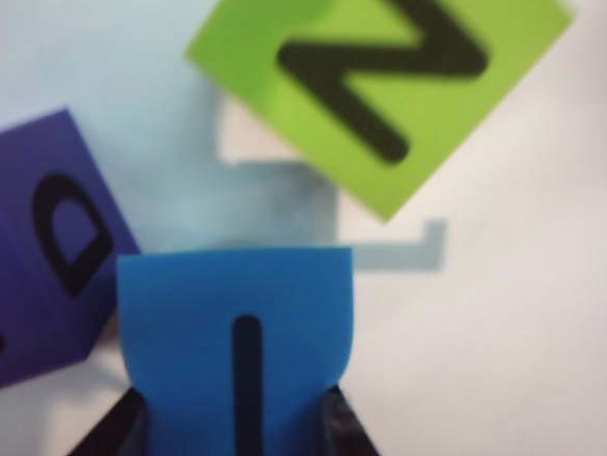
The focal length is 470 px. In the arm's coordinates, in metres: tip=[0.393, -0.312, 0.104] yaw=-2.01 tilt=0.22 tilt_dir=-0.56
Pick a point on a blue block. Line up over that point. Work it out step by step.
Blue block: pixel (235, 335)
Spot straight below the gripper: (237, 386)
Error right in the picture: about 0.000 m
Error up in the picture: about 0.009 m
Picture right, in the arm's axes = (cos(yaw), sin(yaw)) = (cos(-2.01), sin(-2.01)) = (-0.425, -0.905)
Picture up, in the arm's axes = (-sin(yaw), cos(yaw)) = (0.905, -0.425)
Move = error right * picture right + error up * picture up = 0.000 * (-0.425, -0.905) + 0.009 * (0.905, -0.425) = (0.008, -0.004) m
New position = tip + move = (0.393, -0.312) + (0.008, -0.004) = (0.401, -0.316) m
Length of the move = sqrt(0.008^2 + (-0.004)^2) = 0.009 m
Lined up already (within 0.02 m)? 0.009 < 0.02, so yes
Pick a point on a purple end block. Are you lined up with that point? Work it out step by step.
Purple end block: pixel (34, 230)
Spot straight below the gripper: (237, 386)
Error right in the picture: about -0.044 m
Error up in the picture: about 0.028 m
Picture right, in the arm's axes = (cos(yaw), sin(yaw)) = (cos(-2.01), sin(-2.01)) = (-0.425, -0.905)
Picture up, in the arm's axes = (-sin(yaw), cos(yaw)) = (0.905, -0.425)
Move = error right * picture right + error up * picture up = -0.044 * (-0.425, -0.905) + 0.028 * (0.905, -0.425) = (0.044, 0.028) m
New position = tip + move = (0.393, -0.312) + (0.044, 0.028) = (0.437, -0.284) m
Length of the move = sqrt(0.044^2 + 0.028^2) = 0.052 m
Lined up (within 0.02 m)? 0.052 >= 0.02, so no
